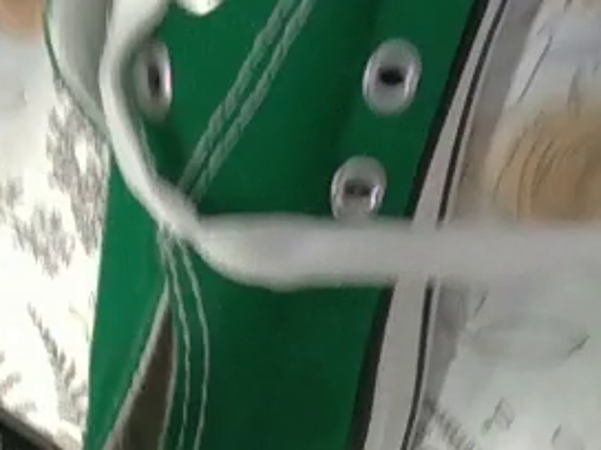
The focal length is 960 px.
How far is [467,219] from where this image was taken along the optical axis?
0.18 m

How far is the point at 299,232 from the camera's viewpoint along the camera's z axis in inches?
5.67

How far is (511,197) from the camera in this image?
0.588ft

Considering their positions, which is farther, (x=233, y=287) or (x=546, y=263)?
(x=546, y=263)

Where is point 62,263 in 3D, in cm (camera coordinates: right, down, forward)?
(-6.2, 1.0, 24.6)

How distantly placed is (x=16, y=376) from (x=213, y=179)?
0.483ft

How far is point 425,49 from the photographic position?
0.15 meters

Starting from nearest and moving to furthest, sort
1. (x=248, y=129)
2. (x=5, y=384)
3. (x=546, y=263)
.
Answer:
(x=248, y=129), (x=546, y=263), (x=5, y=384)

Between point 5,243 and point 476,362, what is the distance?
137 millimetres

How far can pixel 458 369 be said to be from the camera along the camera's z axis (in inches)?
7.43

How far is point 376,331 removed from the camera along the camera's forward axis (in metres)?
0.17

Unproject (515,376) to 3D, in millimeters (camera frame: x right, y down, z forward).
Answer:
(41, 29, 182)

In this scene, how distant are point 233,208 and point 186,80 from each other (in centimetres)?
2.0

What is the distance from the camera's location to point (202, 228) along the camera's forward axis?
0.460 ft

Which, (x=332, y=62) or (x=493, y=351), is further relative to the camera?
(x=493, y=351)

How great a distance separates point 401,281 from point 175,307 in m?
0.04

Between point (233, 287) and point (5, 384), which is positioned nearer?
point (233, 287)

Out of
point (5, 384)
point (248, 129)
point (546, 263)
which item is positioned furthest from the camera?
point (5, 384)

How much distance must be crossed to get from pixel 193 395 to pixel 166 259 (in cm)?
2.2

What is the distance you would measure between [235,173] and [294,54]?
0.062 feet

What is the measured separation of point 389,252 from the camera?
0.495ft

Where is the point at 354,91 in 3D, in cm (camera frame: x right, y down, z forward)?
(0.8, -1.9, 14.6)

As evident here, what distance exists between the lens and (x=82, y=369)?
24.7cm
